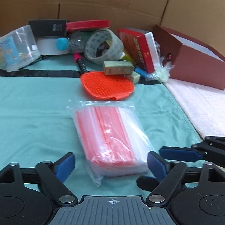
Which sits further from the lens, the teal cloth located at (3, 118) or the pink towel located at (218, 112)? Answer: I'd go with the pink towel.
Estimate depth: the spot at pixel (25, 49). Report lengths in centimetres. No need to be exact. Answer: It's roughly 26 centimetres from the lens.
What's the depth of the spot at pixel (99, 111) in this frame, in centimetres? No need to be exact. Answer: I'd say 19 centimetres.
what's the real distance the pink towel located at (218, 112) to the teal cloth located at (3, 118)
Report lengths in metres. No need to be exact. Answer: Around 0.46 metres, point to point.
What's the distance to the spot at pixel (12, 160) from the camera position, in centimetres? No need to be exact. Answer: It's about 15 centimetres away.
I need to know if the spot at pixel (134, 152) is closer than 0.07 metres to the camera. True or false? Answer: False.
